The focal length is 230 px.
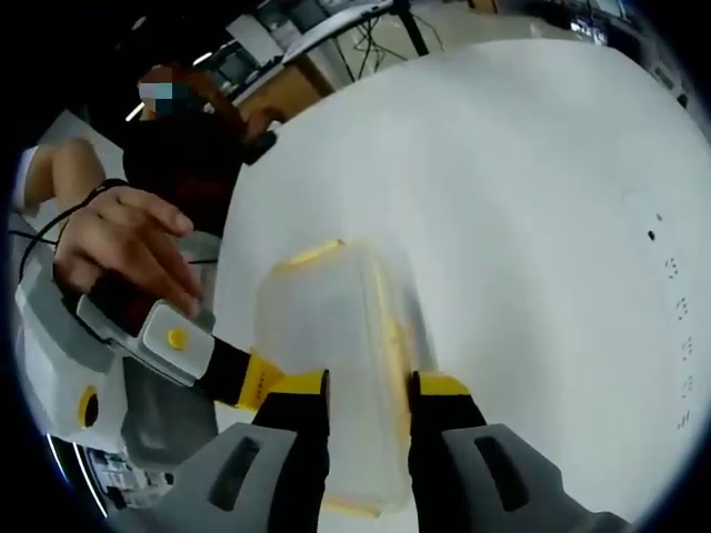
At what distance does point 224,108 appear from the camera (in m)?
0.525

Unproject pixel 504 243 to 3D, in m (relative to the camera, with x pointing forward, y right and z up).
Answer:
(0.167, 0.113, 0.021)

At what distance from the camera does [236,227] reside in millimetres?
372

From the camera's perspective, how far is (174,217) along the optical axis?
101 millimetres

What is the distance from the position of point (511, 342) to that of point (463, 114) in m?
0.262

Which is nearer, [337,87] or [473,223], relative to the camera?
[473,223]

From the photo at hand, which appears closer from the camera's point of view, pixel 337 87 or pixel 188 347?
pixel 188 347

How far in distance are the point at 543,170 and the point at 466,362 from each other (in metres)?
0.192

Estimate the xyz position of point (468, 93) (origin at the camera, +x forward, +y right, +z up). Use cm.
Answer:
(23.9, 14.4, 24.7)

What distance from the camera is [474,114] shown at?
0.727 feet

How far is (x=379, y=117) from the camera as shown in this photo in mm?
295

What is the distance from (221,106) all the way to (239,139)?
0.490 feet

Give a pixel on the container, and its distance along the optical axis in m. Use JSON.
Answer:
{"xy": [328, 312], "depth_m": 0.222}

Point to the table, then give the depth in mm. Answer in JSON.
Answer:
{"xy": [532, 199], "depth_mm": 164}

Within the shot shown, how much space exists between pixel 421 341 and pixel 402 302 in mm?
36

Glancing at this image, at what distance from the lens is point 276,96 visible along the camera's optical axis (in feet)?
4.320

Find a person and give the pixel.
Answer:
(190, 144)

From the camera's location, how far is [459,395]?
7.8 cm

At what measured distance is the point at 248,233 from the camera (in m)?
0.341

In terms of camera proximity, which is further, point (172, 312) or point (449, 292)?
point (449, 292)
